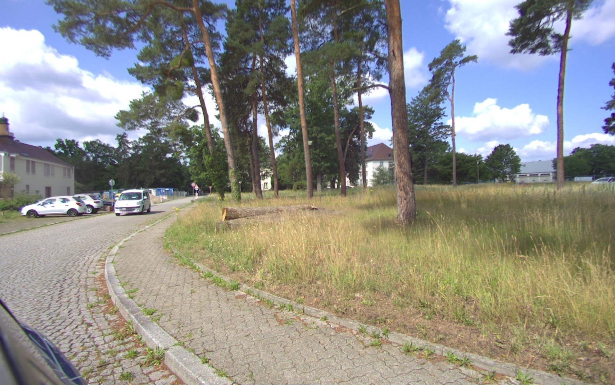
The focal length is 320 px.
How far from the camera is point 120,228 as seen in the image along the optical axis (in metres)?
15.1

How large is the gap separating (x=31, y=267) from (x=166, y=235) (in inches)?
168

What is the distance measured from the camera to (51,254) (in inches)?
333

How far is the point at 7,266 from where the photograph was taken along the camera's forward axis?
7.11 metres

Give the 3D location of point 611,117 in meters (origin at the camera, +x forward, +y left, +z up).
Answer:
(30.53, -29.55, 6.89)

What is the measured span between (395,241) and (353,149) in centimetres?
6802

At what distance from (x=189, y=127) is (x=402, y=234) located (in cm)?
2784

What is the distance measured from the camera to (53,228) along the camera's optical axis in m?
16.8

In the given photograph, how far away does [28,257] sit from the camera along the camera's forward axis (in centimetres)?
805

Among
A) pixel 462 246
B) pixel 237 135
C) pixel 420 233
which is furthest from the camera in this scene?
pixel 237 135

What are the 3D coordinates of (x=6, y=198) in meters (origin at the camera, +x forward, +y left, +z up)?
(31.27, 29.02, -0.66)

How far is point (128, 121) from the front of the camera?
2620 centimetres

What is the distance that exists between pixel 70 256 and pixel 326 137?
188 ft

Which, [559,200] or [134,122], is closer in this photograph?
[559,200]

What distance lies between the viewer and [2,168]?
69271 millimetres

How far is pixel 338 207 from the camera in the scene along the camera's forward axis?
13624 millimetres

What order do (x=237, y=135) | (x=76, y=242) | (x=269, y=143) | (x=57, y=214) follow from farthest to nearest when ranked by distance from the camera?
1. (x=237, y=135)
2. (x=269, y=143)
3. (x=57, y=214)
4. (x=76, y=242)

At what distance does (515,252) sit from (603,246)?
952 millimetres

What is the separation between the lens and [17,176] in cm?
7450

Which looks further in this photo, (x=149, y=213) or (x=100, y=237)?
(x=149, y=213)

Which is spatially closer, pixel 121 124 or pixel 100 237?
pixel 100 237

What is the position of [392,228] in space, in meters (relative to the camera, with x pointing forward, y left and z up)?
(6.92, -1.94, -0.78)

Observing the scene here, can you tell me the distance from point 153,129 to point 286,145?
43212mm
